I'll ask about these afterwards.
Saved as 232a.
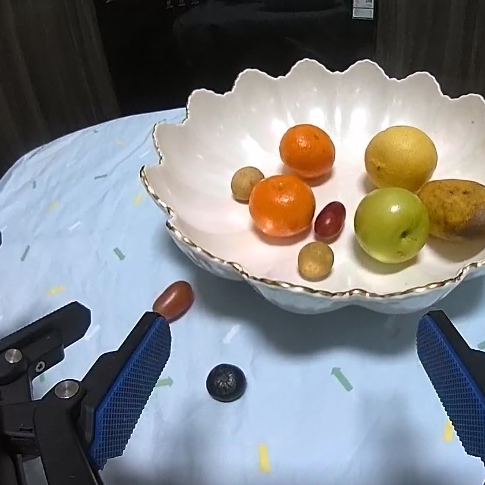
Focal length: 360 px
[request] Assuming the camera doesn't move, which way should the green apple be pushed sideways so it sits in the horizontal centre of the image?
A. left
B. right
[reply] A
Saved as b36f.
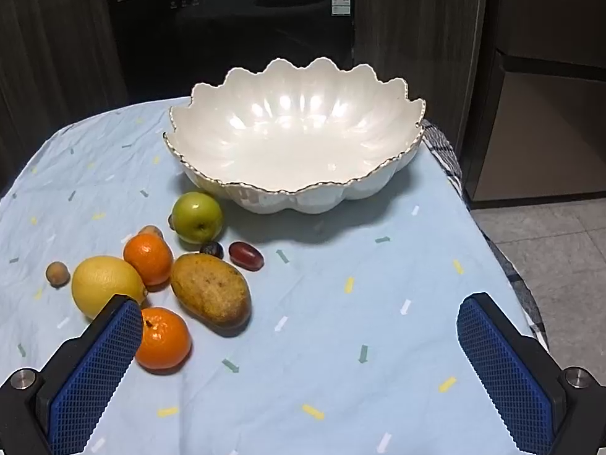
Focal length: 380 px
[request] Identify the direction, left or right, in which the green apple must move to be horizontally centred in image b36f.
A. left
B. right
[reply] B
